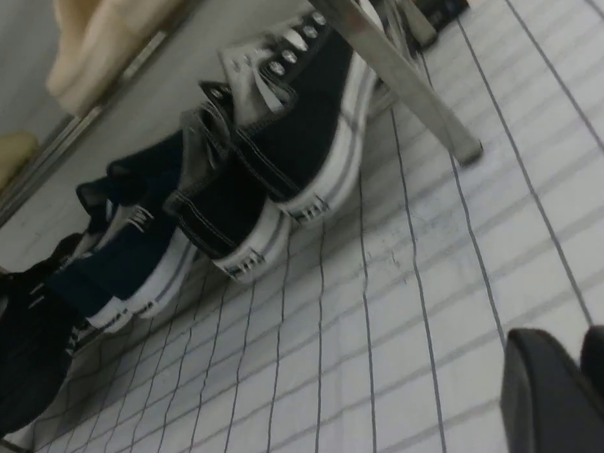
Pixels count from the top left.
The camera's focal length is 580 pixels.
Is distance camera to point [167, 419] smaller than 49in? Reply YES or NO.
YES
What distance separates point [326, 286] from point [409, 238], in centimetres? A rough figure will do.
~9cm
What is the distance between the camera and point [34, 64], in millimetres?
~778mm
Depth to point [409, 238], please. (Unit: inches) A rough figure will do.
~18in
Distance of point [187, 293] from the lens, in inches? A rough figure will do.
~28in
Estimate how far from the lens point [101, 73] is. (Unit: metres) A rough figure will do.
~0.45m
